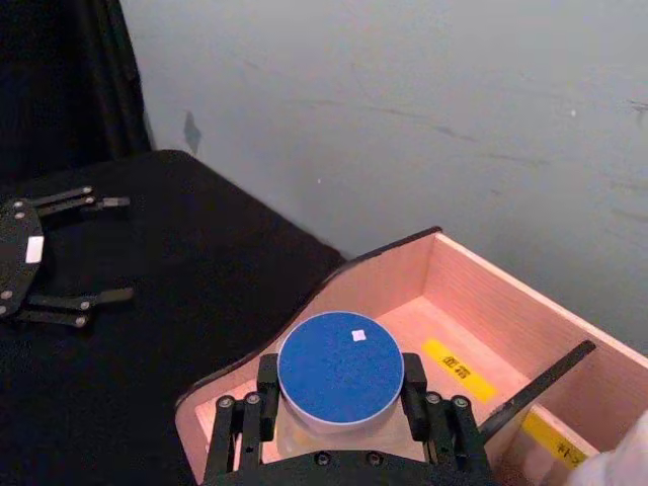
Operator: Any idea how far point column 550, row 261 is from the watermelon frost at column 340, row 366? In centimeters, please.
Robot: Looks like 21.3 centimeters.
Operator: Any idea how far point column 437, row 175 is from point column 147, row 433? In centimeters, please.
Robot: Looks like 30.1 centimeters.
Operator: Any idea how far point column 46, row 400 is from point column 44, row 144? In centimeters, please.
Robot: Looks like 65.0 centimeters.
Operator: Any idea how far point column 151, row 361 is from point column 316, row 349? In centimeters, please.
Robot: Looks like 25.4 centimeters.
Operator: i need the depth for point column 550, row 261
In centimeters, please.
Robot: That's 28.5 centimeters.
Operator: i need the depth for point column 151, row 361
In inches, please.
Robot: That's 13.6 inches.
